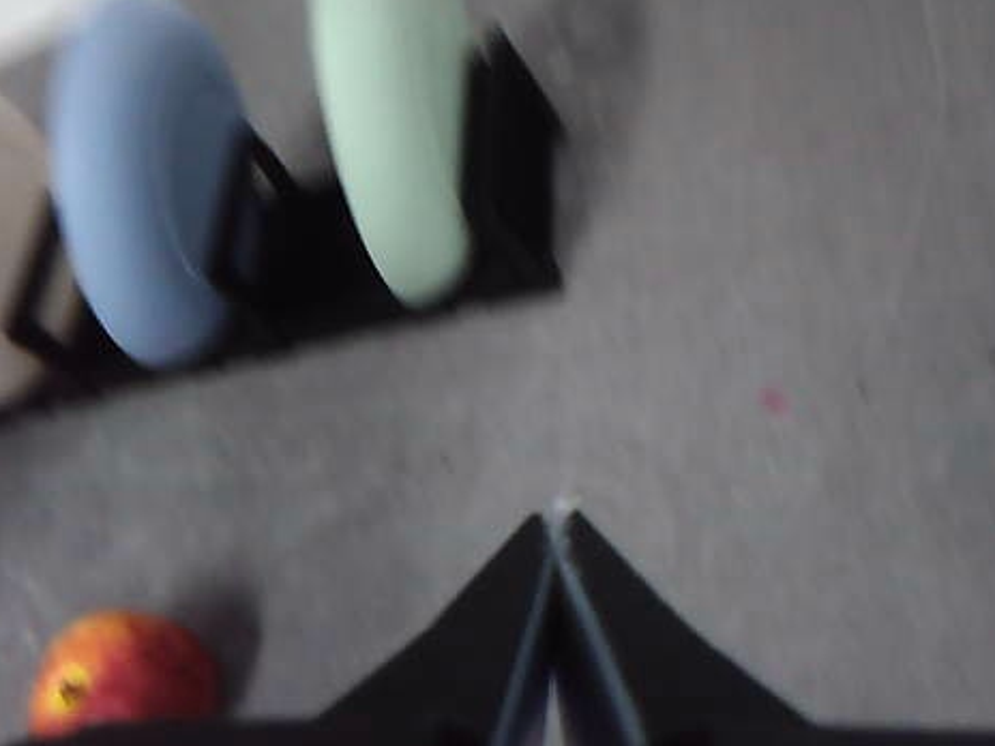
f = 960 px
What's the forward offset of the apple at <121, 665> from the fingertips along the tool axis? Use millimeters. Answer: Approximately 226 mm.
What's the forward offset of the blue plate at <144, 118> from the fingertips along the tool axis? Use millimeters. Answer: Approximately 317 mm.
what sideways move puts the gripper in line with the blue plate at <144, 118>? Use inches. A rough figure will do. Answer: 7 in to the left or so.
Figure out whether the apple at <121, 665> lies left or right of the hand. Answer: From what I can see, left.
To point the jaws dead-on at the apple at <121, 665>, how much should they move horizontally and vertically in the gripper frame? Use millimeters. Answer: Move 188 mm to the left and 206 mm down.
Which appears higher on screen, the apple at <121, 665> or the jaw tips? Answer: In the picture, the jaw tips appear higher than the apple at <121, 665>.
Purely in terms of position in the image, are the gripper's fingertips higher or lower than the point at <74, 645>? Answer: The gripper's fingertips are higher in the image.
